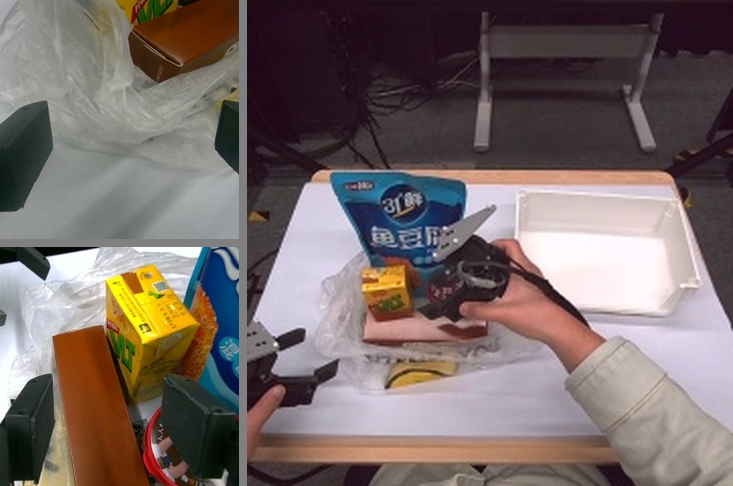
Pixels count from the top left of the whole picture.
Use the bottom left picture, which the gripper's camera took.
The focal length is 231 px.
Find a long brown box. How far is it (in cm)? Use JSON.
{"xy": [92, 406], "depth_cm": 17.3}
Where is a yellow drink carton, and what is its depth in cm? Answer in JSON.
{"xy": [145, 326], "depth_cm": 14.5}
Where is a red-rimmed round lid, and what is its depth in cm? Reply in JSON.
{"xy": [165, 459], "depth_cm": 13.6}
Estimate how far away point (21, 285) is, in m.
0.333
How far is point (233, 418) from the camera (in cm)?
6.9
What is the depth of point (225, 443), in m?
0.070
